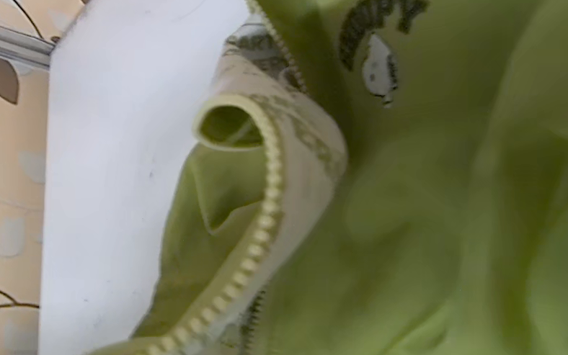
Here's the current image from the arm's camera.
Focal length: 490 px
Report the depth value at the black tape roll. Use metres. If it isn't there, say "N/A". N/A
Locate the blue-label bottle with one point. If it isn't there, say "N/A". N/A
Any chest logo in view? yes
